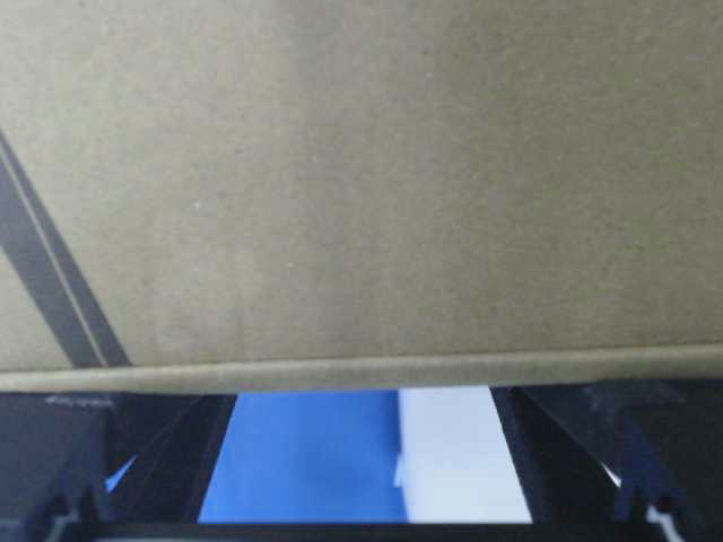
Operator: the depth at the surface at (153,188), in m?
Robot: 0.088 m, roughly.
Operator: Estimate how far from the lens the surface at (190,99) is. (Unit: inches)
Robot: The surface at (190,99) sits about 3.2 in away.
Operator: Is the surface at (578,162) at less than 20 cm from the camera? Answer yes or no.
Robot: Yes
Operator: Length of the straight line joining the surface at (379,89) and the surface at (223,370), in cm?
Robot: approx 4.3 cm
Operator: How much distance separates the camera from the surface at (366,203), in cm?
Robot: That's 8.7 cm.
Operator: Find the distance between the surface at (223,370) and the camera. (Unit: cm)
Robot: The depth is 9.9 cm.
